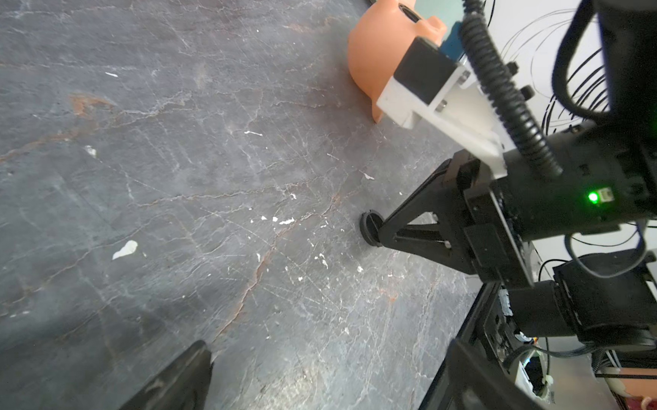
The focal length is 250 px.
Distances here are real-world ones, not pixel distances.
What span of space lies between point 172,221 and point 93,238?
34 mm

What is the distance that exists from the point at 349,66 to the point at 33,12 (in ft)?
0.915

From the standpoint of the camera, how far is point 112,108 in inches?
5.86

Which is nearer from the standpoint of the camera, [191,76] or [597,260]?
[191,76]

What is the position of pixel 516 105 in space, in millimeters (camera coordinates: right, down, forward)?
(75, -37, 101)

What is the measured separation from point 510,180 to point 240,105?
198mm

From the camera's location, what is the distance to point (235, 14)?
24.5 cm

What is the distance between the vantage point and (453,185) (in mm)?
163

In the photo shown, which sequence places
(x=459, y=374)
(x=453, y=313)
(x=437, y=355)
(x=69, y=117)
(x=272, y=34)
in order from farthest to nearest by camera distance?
(x=453, y=313) > (x=272, y=34) > (x=437, y=355) > (x=69, y=117) > (x=459, y=374)

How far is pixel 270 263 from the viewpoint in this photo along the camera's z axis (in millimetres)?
176

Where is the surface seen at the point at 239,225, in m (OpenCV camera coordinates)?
(-0.060, 0.013, 0.172)

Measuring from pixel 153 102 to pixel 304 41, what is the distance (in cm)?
20.4

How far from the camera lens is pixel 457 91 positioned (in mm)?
157

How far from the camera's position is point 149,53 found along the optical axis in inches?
6.90

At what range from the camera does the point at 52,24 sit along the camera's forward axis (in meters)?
0.145

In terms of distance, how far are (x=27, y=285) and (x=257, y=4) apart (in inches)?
11.54

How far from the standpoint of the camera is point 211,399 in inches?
5.13

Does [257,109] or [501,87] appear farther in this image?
[257,109]

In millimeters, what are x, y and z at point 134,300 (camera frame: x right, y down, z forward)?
(-95, 44, 125)

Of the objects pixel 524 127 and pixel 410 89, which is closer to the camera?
pixel 524 127

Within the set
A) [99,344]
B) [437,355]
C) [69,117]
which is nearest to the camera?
[99,344]

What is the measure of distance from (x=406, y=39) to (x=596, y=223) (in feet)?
0.746

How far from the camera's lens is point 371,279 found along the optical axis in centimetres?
23.1
